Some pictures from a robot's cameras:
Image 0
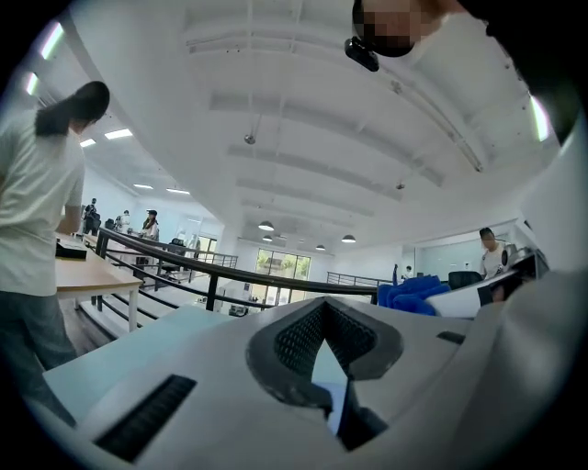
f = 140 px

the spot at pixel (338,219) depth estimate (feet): 20
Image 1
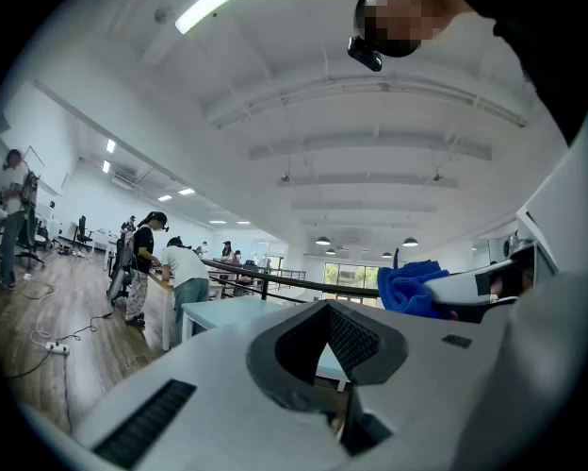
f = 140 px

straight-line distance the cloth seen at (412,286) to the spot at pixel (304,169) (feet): 13
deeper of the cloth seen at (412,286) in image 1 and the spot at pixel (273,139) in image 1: spot at pixel (273,139) in image 1
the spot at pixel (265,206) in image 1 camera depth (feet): 14
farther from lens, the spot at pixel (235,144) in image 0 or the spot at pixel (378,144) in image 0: spot at pixel (235,144) in image 0
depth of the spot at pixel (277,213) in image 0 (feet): 20
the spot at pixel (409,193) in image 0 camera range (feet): 12
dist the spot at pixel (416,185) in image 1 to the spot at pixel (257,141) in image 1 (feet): 15
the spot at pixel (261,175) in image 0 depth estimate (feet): 14
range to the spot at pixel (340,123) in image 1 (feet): 7
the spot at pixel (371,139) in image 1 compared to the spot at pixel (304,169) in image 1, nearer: spot at pixel (371,139) in image 1
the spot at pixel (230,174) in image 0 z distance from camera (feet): 14
